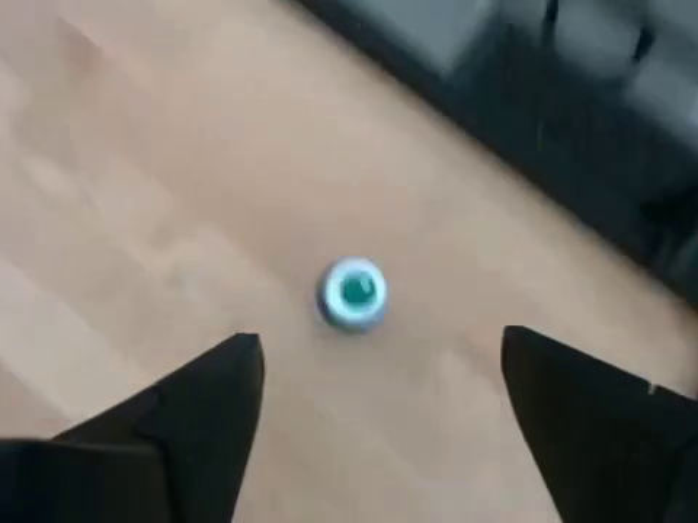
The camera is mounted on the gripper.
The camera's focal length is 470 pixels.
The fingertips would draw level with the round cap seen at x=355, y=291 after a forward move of 18.4cm.
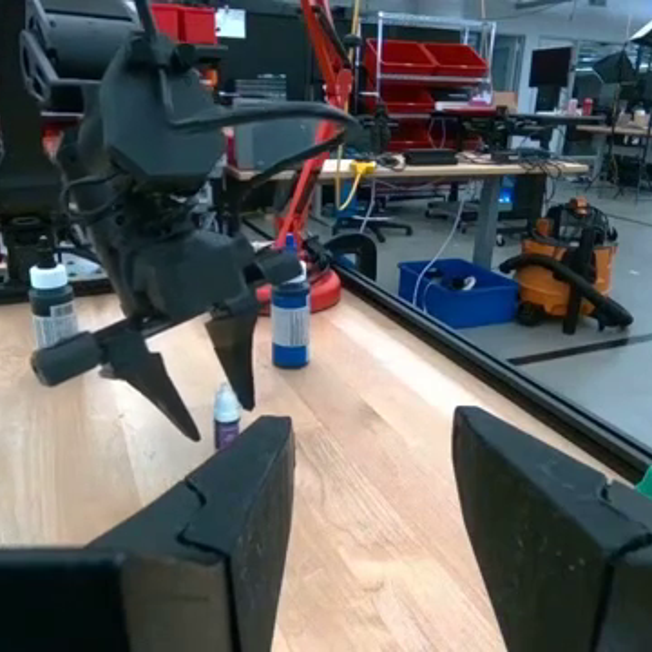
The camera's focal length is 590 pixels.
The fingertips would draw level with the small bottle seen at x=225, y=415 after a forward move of 25.0cm.
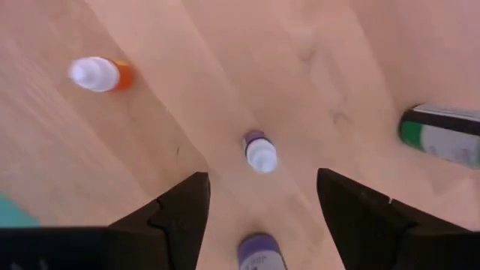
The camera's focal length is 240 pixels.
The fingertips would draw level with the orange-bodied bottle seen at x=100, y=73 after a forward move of 2.9cm.
